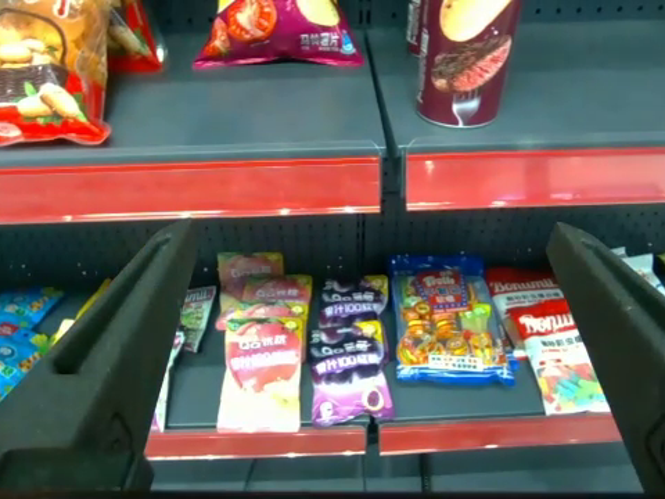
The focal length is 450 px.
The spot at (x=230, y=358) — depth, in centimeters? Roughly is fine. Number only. 65
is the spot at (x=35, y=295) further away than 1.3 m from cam nope
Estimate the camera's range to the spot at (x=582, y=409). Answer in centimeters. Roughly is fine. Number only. 61
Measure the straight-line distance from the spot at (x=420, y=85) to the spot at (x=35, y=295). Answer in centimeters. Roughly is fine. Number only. 77
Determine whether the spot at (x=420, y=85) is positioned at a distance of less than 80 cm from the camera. yep
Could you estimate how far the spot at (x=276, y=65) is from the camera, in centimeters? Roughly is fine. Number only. 47
